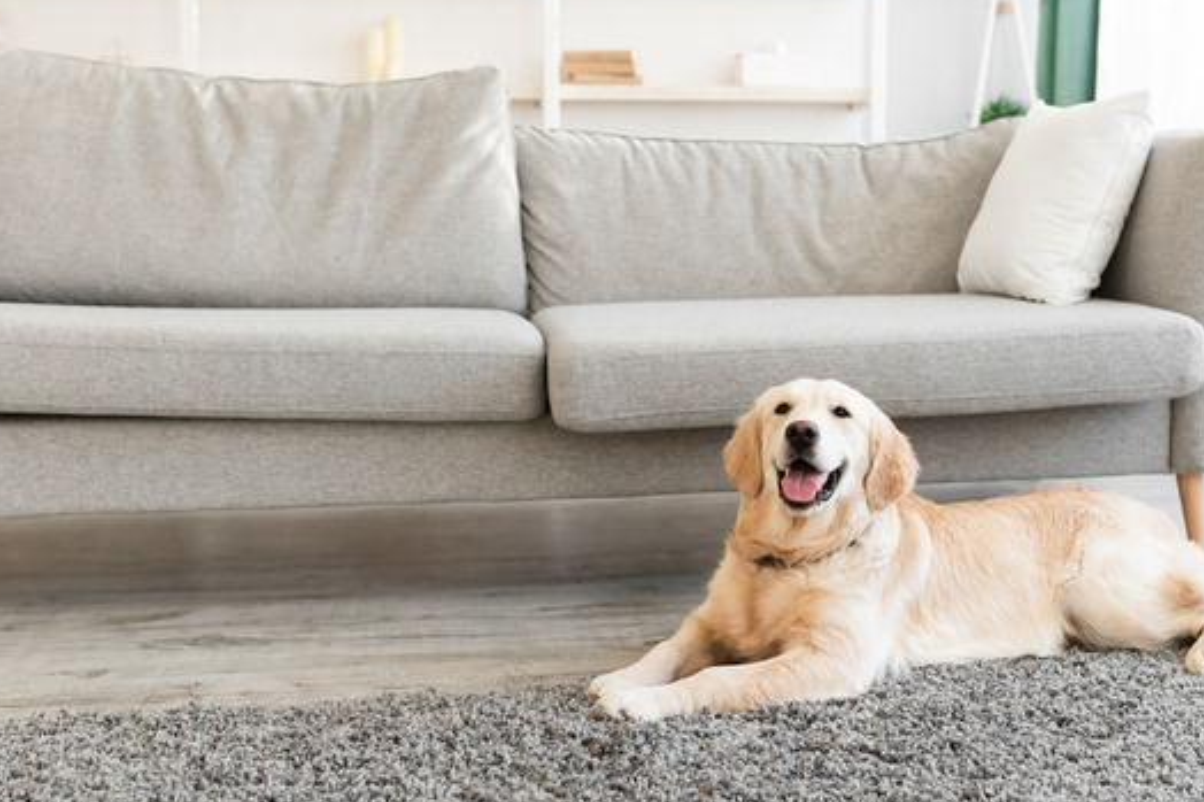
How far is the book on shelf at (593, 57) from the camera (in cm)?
492.2
